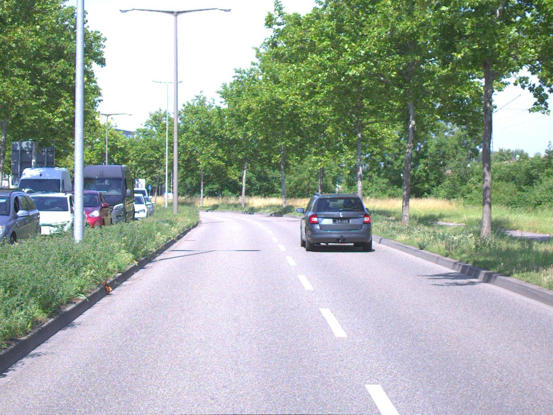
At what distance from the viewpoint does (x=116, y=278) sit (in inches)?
725

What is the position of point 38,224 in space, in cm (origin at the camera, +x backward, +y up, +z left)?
(-2502, -36, 505)

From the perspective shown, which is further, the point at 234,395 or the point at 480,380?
the point at 480,380

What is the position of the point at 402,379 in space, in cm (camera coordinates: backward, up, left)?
(-983, -142, -104)

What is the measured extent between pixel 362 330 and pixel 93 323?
325 cm

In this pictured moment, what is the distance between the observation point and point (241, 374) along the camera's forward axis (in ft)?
33.2

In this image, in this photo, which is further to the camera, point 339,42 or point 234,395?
point 339,42

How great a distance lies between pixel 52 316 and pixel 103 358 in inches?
69.9

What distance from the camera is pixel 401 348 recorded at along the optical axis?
11.8 metres

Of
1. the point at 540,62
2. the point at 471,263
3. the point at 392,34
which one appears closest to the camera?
the point at 471,263

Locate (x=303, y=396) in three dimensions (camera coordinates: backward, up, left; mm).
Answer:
(-9036, -1434, -205)

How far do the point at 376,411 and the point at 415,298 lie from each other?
906 centimetres

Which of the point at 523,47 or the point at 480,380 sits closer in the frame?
the point at 480,380

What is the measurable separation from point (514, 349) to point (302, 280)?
9270 mm

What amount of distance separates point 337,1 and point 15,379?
1369 inches

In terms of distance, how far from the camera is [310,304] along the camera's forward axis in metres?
16.4

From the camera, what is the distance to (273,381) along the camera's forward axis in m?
9.82

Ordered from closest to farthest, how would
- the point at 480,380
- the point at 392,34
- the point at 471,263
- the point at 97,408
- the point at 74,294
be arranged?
the point at 97,408, the point at 480,380, the point at 74,294, the point at 471,263, the point at 392,34

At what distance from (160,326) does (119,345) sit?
1.66 meters

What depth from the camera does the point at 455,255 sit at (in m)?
24.8

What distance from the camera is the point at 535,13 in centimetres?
3204

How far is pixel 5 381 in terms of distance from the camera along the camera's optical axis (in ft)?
31.5

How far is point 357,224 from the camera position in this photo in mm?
28542
